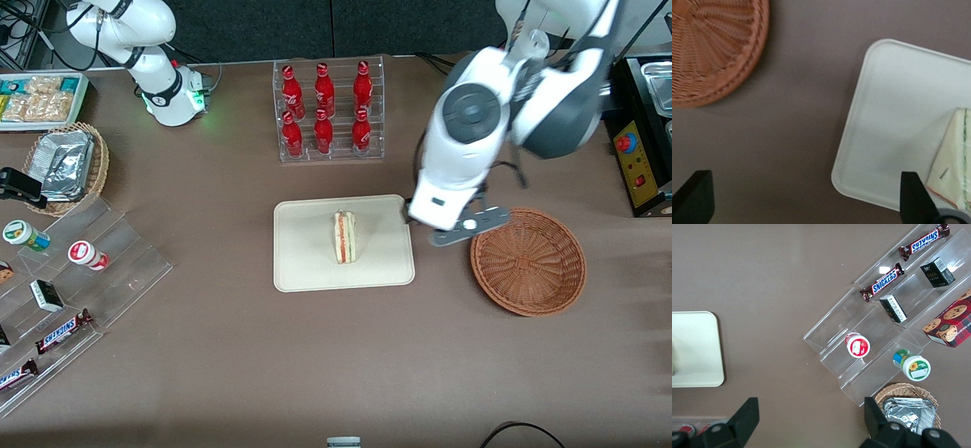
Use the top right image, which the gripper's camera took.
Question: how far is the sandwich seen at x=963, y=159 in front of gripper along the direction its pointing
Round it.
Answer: 0.26m.

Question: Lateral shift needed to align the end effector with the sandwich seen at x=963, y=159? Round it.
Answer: 0.19m to the right.

